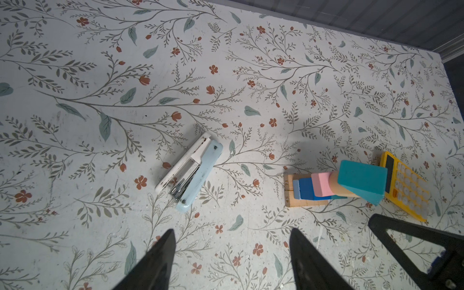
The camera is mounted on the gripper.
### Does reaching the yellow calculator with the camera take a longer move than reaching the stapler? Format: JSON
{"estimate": "yes"}

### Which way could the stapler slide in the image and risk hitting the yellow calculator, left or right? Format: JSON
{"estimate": "right"}

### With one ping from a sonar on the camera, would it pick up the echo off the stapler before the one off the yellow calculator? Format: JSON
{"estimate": "yes"}

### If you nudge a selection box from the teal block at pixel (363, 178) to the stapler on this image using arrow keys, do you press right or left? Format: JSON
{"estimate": "left"}

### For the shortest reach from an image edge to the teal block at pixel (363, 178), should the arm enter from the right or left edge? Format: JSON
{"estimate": "right"}

